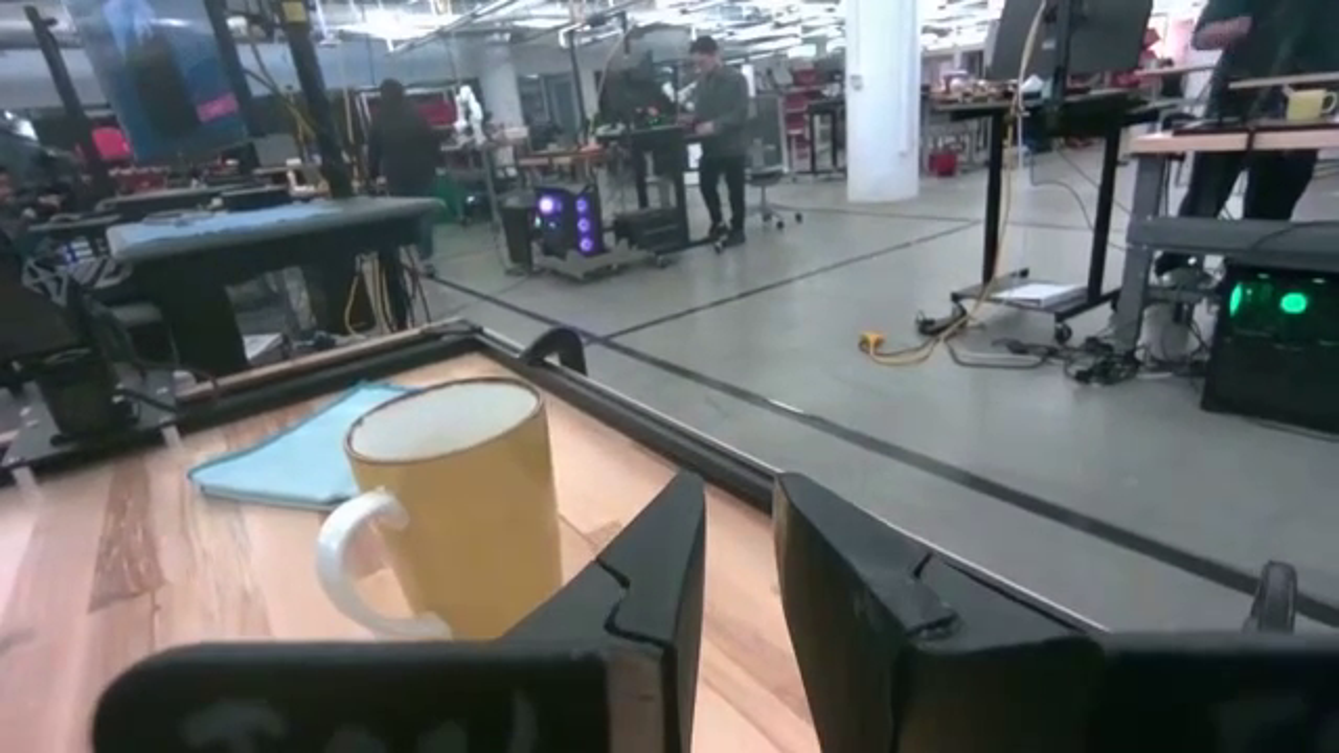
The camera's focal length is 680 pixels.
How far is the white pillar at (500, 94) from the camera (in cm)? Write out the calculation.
Real span ≈ 58.0 cm
Endpoints: (492, 44), (505, 124)
Span in pixels = √((505 - 492)² + (124 - 44)²) = 81 px
Distance = focal length × real span / span in pixels = 680 × 58.0 / 81 = 486.9 cm
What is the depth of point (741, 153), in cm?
487.5
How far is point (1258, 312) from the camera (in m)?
2.061
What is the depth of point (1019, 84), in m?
2.735
